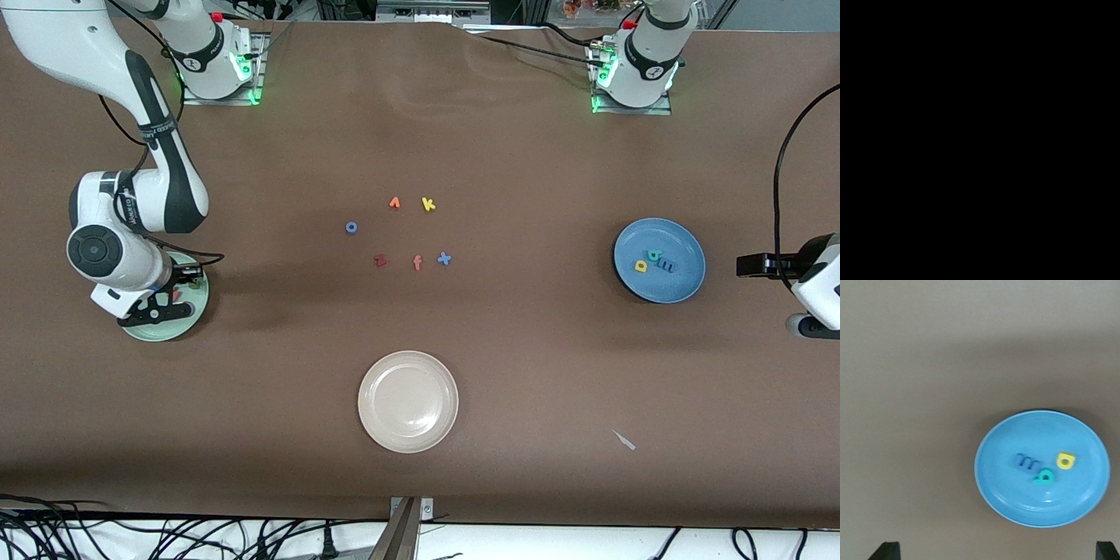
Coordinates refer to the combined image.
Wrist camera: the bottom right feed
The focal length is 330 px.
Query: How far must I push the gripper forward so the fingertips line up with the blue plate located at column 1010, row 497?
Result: approximately 35.4 cm
